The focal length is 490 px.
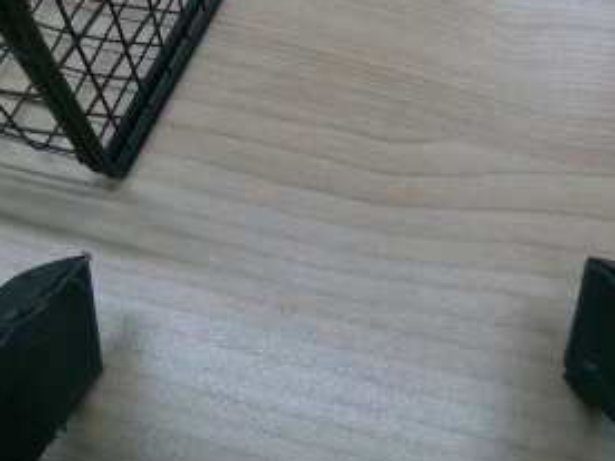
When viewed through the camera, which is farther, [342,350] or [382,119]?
[382,119]

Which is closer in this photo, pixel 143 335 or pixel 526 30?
pixel 143 335

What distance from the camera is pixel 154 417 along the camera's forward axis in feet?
0.294

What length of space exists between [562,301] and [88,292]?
93 millimetres

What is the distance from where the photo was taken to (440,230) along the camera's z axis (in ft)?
0.361

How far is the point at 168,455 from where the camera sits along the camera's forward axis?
0.086m

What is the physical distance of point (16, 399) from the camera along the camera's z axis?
5.9cm

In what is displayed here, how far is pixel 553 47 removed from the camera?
13.9 cm

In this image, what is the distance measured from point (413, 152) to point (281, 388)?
0.064 m

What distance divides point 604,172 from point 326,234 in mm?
70

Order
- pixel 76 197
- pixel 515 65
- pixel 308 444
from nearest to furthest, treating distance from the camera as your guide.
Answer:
1. pixel 308 444
2. pixel 76 197
3. pixel 515 65

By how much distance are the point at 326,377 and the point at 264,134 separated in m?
0.061

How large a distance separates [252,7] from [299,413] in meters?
0.114

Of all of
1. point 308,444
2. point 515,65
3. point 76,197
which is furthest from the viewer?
point 515,65

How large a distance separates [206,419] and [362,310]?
0.123 feet

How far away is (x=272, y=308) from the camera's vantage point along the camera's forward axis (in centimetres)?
10.0

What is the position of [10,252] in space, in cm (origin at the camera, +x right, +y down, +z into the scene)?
(-6.6, 0.5, 10.4)

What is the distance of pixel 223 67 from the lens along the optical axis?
0.132 meters

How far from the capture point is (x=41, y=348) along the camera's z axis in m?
0.064

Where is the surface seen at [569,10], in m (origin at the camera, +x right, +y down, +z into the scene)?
(0.077, -0.065, 0.146)

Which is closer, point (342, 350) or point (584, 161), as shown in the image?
point (342, 350)

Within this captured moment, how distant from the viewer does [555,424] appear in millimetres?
91

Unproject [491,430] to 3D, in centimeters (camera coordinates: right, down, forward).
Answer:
(3.4, 3.7, 9.0)
